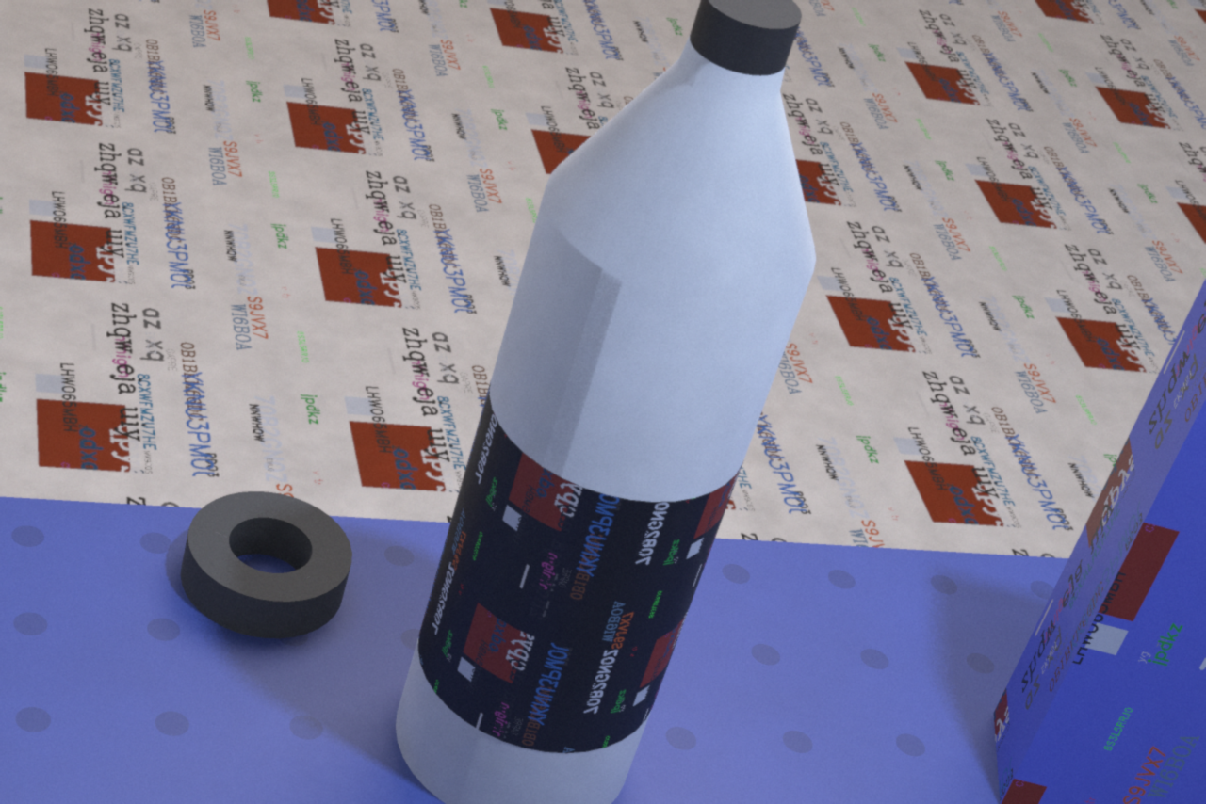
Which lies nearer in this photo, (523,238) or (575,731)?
(575,731)

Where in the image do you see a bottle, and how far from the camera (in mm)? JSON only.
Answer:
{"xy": [614, 426], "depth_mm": 731}

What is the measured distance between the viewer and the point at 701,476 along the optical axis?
0.751 m

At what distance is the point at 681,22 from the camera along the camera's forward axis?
135.27 inches

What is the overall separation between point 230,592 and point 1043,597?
1.194ft

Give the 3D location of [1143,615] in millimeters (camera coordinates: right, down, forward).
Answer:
(195, 77, 850)

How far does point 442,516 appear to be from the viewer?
2396 millimetres

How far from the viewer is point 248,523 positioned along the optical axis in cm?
90.4

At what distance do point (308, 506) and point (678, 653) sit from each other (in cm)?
15.7

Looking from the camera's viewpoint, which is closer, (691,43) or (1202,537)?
(691,43)

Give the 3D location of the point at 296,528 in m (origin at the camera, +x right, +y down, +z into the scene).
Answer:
(-0.118, 0.049, 0.907)

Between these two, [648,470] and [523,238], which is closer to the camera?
[648,470]

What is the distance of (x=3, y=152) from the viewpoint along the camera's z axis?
271.8 cm

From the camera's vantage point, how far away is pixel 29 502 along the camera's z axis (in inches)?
35.72

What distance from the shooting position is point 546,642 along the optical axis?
2.570ft

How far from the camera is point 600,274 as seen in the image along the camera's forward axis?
2.316ft

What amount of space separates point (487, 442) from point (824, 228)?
2327 mm

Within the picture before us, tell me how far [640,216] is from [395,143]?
90.11 inches
